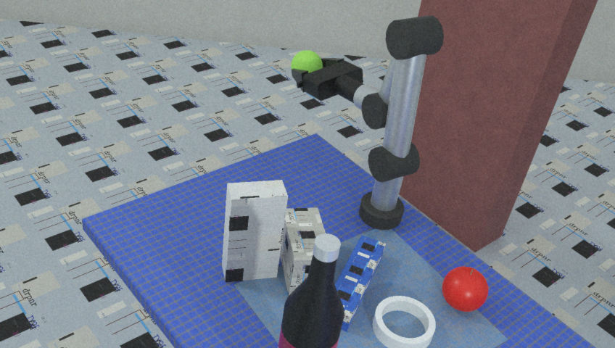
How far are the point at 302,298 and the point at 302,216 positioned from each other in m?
0.335

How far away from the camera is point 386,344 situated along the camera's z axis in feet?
3.373

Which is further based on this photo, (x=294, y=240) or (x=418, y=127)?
(x=418, y=127)

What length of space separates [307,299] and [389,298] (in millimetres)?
323

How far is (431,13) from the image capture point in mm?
2316

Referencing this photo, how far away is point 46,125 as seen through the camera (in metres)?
2.823

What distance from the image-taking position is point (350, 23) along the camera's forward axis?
11.797 feet

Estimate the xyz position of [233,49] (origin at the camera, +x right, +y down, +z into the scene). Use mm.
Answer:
(-403, -675, 3590)

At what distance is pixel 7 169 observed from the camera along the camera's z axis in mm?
2566

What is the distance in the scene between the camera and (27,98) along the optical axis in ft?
9.734

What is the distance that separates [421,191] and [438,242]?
1.410 m

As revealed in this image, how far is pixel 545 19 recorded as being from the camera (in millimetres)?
1992

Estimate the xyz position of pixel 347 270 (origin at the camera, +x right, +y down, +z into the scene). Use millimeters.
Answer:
(66, 160, 1100)

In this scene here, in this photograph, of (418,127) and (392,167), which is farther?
(418,127)

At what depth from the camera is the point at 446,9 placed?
2264 millimetres

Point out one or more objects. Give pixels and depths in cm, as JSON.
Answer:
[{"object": "box", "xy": [253, 230], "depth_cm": 103.6}]

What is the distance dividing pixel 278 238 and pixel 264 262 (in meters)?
0.055
